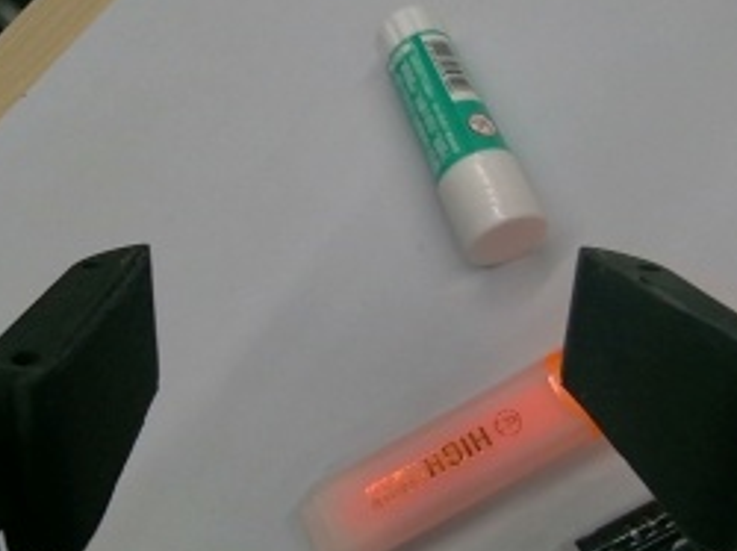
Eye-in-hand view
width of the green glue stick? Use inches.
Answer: Approx. 0.9 inches.
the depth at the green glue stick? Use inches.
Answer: Approx. 7.4 inches.
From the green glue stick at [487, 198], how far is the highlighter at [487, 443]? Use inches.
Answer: Approx. 2.7 inches.
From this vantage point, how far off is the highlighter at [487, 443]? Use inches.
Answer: Approx. 6.7 inches.
